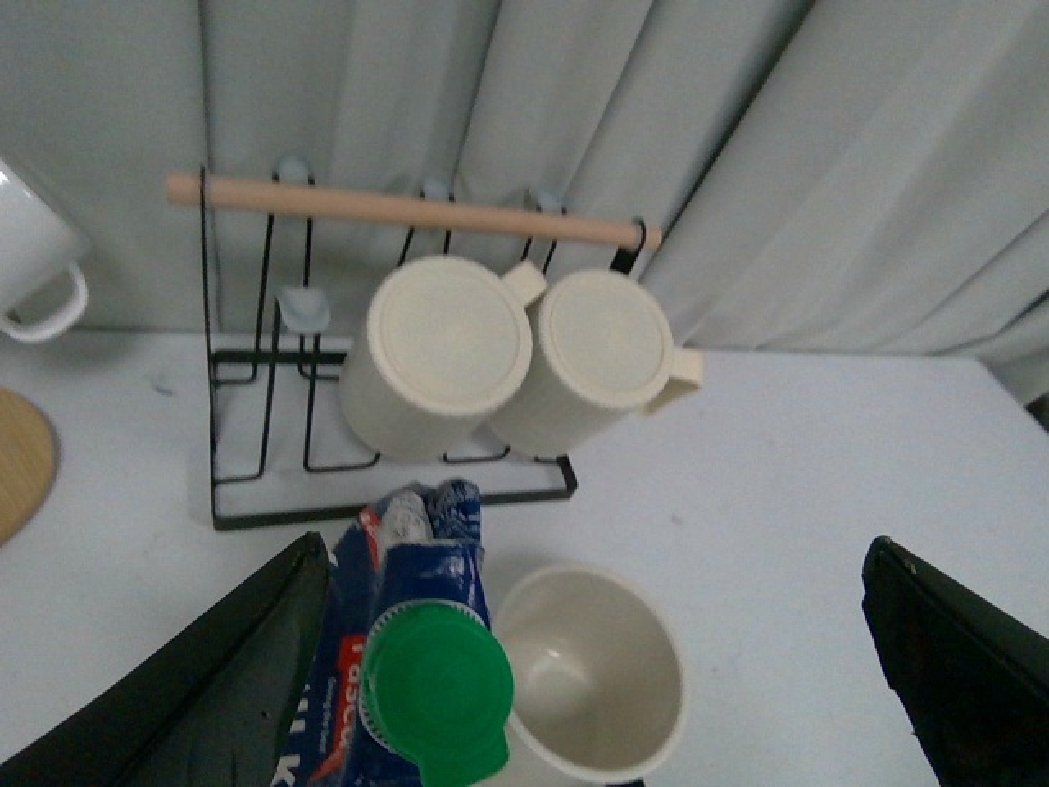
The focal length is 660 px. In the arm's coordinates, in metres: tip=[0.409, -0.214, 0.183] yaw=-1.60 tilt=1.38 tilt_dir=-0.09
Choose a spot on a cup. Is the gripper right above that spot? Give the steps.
Cup: pixel (592, 664)
Where the gripper would land: (477, 696)
Error right in the image ≈ 0.112 m
Error up in the image ≈ 0.110 m
Image right, in the arm's axes = (cos(yaw), sin(yaw)) = (cos(-1.60), sin(-1.60)) = (-0.029, -1.000)
Image up, in the arm's axes = (-sin(yaw), cos(yaw)) = (1.000, -0.029)
Move = error right × image right + error up × image up = 0.112 × (-0.029, -1.000) + 0.110 × (1.000, -0.029) = (0.107, -0.115) m
Target = tip + move = (0.409, -0.214) + (0.107, -0.115) = (0.516, -0.329) m
Distance to move = √(0.107² + (-0.115)²) = 0.157 m
Lined up (within 0.02 m)? 0.157 ≥ 0.02, so no
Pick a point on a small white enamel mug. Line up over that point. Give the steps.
Small white enamel mug: pixel (33, 245)
Where the gripper would land: (477, 696)
Error right in the image ≈ -0.182 m
Error up in the image ≈ 0.178 m
Image right, in the arm's axes = (cos(yaw), sin(yaw)) = (cos(-1.60), sin(-1.60)) = (-0.029, -1.000)
Image up, in the arm's axes = (-sin(yaw), cos(yaw)) = (1.000, -0.029)
Move = error right × image right + error up × image up = -0.182 × (-0.029, -1.000) + 0.178 × (1.000, -0.029) = (0.183, 0.177) m
Target = tip + move = (0.409, -0.214) + (0.183, 0.177) = (0.592, -0.037) m
Distance to move = √(0.183² + 0.177²) = 0.255 m
Lined up before moving (within 0.02 m)? 0.255 ≥ 0.02, so no
